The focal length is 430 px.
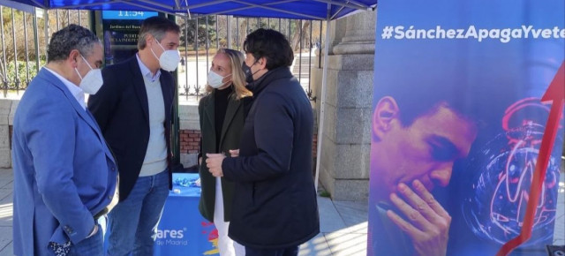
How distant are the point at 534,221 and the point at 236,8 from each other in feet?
9.09

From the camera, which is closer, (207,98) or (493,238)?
(493,238)

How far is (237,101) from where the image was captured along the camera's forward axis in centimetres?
250

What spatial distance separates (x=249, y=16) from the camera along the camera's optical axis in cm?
402

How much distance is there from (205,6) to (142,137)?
5.23ft

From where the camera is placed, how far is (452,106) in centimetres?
196

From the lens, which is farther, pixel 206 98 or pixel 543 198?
pixel 206 98

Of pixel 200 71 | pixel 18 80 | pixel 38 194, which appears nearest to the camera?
pixel 38 194

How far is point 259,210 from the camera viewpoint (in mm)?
2133

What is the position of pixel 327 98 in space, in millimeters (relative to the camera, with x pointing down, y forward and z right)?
(-383, 5598, 590)

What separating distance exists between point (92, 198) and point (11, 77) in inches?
317

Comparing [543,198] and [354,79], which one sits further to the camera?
[354,79]

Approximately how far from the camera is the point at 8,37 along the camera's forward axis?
12.3 meters

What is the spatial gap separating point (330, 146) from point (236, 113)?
122 inches

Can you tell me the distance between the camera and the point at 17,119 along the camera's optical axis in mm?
1790

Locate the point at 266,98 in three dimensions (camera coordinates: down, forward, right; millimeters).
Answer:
(-141, 2061, -78)

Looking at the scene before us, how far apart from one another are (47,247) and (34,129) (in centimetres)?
53

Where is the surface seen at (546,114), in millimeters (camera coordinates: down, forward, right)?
(-60, 1903, 1162)

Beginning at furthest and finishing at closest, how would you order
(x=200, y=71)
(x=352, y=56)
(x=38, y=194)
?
1. (x=200, y=71)
2. (x=352, y=56)
3. (x=38, y=194)

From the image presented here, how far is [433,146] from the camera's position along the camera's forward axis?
1994mm

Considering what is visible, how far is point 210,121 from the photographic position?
269 cm

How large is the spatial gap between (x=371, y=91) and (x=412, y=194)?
3.18m

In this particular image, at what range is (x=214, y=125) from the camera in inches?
105
